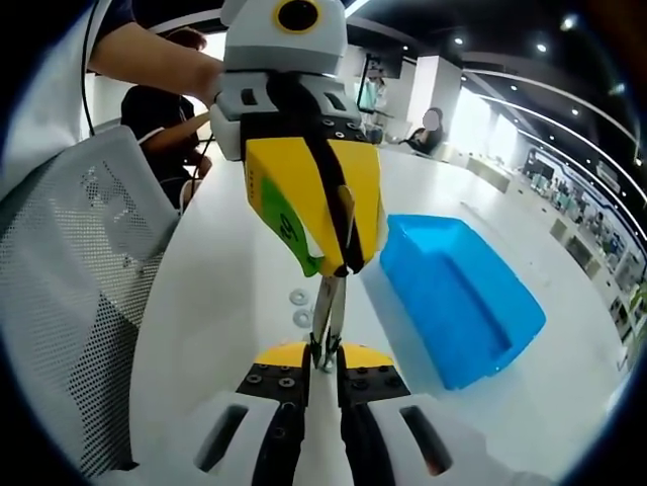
depth of the spot at pixel (x=269, y=363): 83 millimeters
nearer item, the spot at pixel (x=470, y=180) vs the spot at pixel (x=390, y=167): the spot at pixel (x=390, y=167)
distance from camera to the spot at pixel (x=465, y=377): 102 millimeters
the spot at pixel (x=479, y=156) distance to camera: 2356 millimeters
lens-to-spot at pixel (x=470, y=245) distance: 213 millimeters
camera-to-spot at pixel (x=478, y=333) distance: 159 millimeters
the spot at pixel (x=478, y=333) → the spot at pixel (x=479, y=156) length: 3407 millimeters
